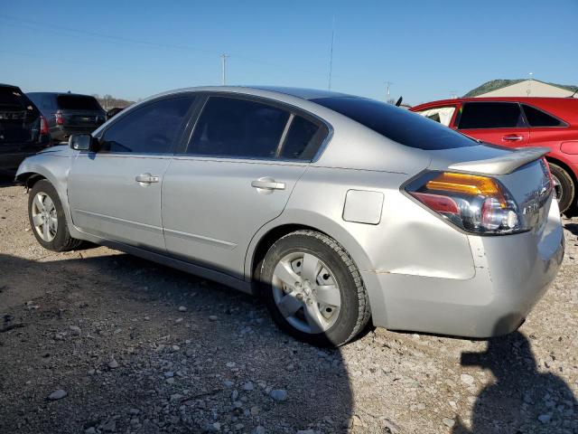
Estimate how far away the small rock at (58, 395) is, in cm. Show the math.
Edges: (47, 398), (66, 392)
Actual size ≈ 10.0 cm
Apparent size = √((66 - 47)² + (398 - 392)²) = 20 px
Focal length ≈ 450 px
Distance = focal length · actual size / apparent size = 450 · 10.0 / 20 = 225.0 cm
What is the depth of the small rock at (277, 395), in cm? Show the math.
Edges: (269, 395), (287, 395)
Actual size ≈ 9.3 cm
Apparent size = 287 - 269 = 18 px
Distance = focal length · actual size / apparent size = 450 · 9.3 / 18 = 232.5 cm
